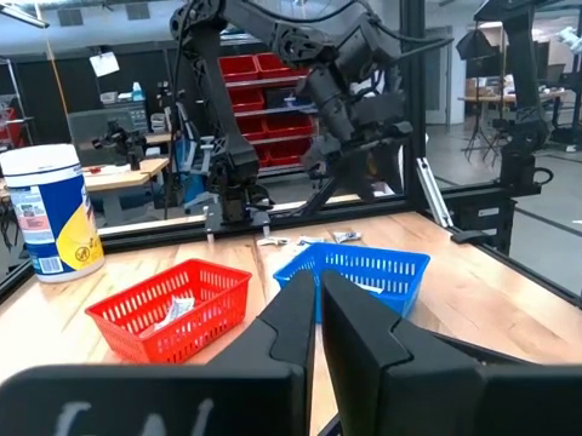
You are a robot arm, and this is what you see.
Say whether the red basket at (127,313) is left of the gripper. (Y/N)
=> Y.
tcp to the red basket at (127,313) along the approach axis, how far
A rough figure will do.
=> 0.28 m.
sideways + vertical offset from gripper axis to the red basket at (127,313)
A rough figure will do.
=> Left 0.19 m / down 0.19 m.
